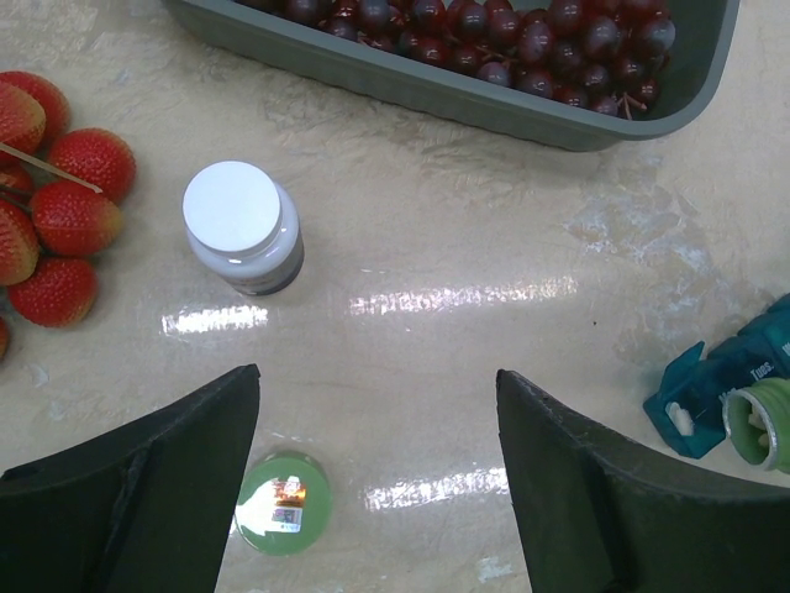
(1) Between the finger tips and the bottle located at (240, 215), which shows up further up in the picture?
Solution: the bottle located at (240, 215)
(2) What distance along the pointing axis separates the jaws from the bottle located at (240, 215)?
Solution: 3.0 inches
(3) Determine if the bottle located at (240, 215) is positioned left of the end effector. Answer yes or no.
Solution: yes
